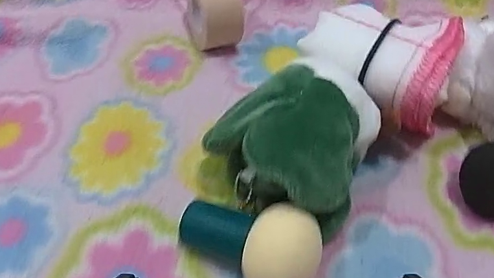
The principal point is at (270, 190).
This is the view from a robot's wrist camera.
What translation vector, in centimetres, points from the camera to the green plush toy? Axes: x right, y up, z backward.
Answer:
(0.9, 1.1, -19.0)
